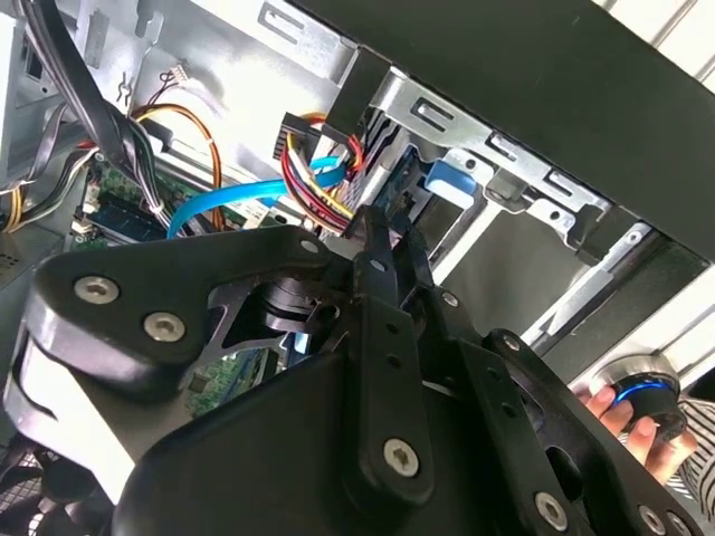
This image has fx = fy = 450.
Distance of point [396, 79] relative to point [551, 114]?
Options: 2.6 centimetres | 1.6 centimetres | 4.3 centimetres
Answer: 4.3 centimetres
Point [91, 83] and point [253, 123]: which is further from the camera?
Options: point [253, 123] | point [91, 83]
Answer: point [253, 123]
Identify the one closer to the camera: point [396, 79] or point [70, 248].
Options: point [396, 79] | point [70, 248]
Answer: point [396, 79]
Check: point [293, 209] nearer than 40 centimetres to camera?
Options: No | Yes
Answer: Yes
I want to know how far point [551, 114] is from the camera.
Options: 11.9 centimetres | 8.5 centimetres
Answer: 11.9 centimetres
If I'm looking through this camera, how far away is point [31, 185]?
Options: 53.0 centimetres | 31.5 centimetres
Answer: 31.5 centimetres
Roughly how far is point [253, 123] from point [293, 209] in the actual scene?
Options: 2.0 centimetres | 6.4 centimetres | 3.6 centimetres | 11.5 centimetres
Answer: 6.4 centimetres
